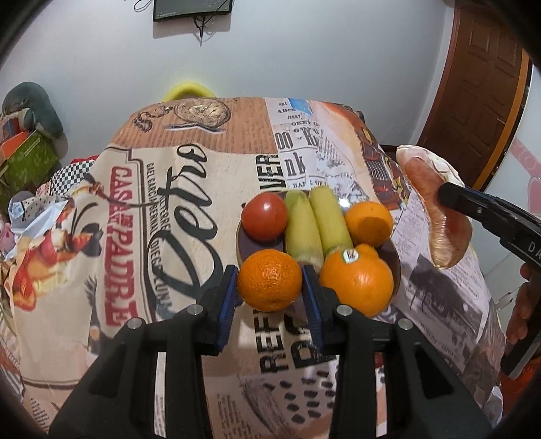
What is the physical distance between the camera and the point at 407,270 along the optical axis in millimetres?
223

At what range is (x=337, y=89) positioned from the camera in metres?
1.164

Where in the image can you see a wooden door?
(480, 84)

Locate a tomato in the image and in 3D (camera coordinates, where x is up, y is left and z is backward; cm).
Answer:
(264,216), at (0.1, 0.6, -19.8)

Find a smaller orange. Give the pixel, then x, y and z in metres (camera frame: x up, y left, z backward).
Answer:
(369, 222), at (-0.005, -0.111, -0.216)

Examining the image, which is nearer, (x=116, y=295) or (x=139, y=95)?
(x=116, y=295)

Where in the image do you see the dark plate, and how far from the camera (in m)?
[395,260], 0.214 m

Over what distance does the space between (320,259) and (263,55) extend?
1187 mm

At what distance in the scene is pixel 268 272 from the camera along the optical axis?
101 mm

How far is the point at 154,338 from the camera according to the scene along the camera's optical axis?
61 millimetres

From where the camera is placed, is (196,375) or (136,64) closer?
(196,375)

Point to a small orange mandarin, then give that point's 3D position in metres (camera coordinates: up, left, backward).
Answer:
(268, 284), at (-0.033, 0.001, -0.099)

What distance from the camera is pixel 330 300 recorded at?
0.273 feet

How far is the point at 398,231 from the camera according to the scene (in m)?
0.264

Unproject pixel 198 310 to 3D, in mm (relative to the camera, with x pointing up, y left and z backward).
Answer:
(-37, 29, -74)

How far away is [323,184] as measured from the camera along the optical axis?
0.322 m

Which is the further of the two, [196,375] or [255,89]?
[255,89]

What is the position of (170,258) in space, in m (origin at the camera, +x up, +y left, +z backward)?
(-0.043, 0.104, -0.195)

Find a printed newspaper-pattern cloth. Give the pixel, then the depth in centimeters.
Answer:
(169, 203), 23.8 centimeters

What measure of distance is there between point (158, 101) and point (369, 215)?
120.1 cm

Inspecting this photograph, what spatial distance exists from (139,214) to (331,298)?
0.844 feet

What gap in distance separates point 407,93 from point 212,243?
1.975m

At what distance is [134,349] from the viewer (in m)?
0.048
